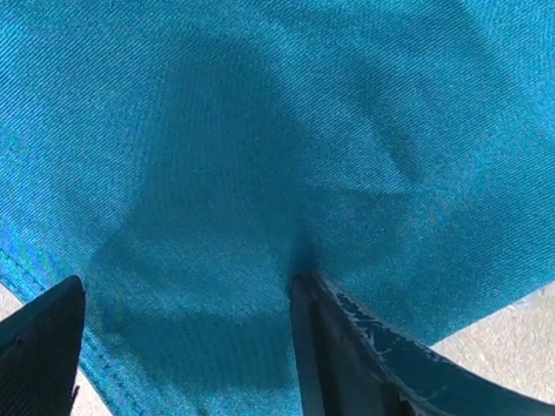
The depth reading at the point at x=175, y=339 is 156 millimeters.
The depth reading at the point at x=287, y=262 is 146 millimeters.
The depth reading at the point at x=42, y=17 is 115 millimeters.
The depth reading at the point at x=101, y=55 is 120 millimeters.
